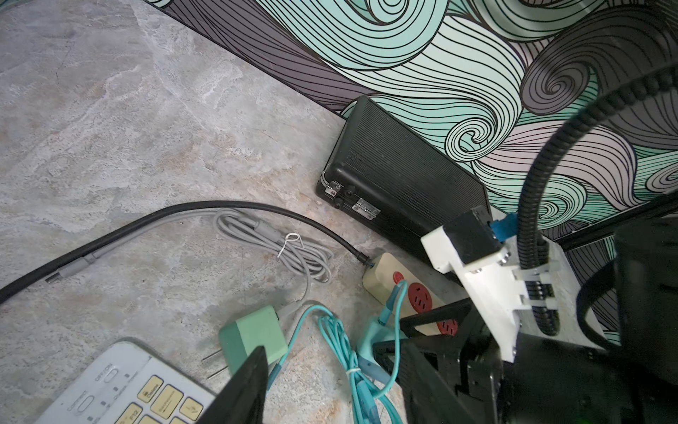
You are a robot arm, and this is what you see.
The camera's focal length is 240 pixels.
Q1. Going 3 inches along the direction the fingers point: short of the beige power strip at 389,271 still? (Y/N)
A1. Y

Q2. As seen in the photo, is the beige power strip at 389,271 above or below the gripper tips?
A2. The beige power strip at 389,271 appears above the gripper tips in the photo.

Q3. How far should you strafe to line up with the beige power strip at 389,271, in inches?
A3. That's 2.7 inches right.

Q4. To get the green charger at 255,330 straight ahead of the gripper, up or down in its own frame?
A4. Shift down.

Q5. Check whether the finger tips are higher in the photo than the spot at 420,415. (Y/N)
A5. Y.

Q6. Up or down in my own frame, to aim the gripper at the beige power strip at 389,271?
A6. Go down.

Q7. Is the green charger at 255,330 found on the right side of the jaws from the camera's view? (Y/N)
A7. N

